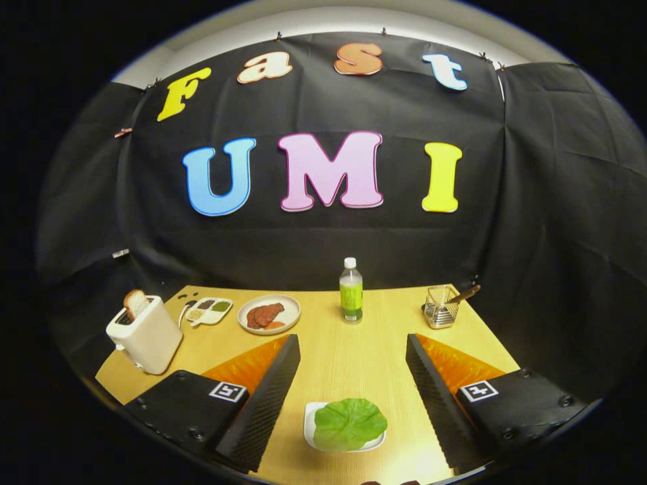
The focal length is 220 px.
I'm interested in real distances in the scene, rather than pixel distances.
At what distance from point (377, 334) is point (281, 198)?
0.584 meters

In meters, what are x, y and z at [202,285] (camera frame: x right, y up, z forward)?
(-0.566, -0.214, 0.895)

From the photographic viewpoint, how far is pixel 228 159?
72.5 centimetres

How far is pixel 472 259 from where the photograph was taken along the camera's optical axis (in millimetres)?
782

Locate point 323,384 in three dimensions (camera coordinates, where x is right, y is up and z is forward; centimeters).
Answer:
(-1.4, -32.9, 36.1)

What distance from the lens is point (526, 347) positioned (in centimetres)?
51.4

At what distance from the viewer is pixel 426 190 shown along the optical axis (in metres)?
0.713

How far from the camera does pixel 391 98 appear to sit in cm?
62.1

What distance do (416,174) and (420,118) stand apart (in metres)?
0.257

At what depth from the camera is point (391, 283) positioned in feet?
2.706

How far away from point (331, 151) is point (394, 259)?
0.504 meters

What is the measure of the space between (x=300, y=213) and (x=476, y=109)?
0.885 m

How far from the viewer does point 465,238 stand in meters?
0.757

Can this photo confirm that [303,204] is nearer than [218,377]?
No

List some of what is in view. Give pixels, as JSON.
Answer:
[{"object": "lettuce leaf", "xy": [349, 422]}, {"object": "toaster", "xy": [145, 335]}]

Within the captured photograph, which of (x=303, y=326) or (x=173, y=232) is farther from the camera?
(x=173, y=232)

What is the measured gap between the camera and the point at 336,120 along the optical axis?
665mm

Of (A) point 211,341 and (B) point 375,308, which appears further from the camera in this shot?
(B) point 375,308
